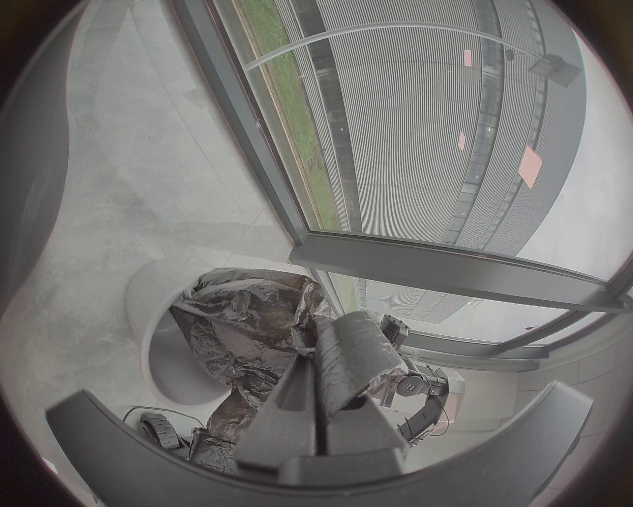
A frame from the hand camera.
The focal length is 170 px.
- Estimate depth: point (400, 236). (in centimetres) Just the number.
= 66.4
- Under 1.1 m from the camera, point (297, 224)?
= Yep.
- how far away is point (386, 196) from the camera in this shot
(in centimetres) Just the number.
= 53.4
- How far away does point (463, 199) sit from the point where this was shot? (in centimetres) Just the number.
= 41.8
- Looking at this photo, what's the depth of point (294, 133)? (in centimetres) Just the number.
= 45.1
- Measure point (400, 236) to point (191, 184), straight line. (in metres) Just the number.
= 0.729
